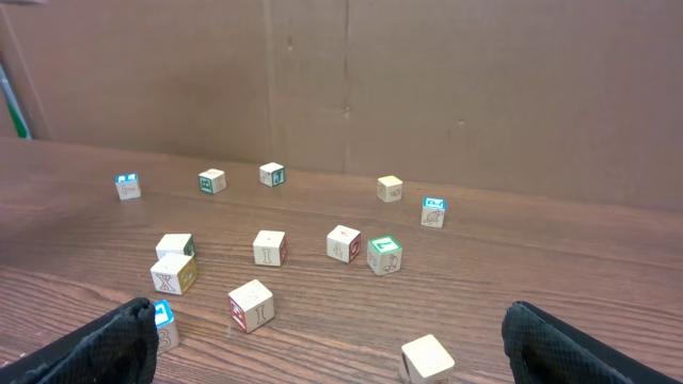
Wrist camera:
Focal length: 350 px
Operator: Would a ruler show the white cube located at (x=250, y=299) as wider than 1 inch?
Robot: yes
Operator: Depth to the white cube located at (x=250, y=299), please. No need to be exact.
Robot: From where the picture was taken, the white cube located at (x=250, y=299) is about 12 inches away.
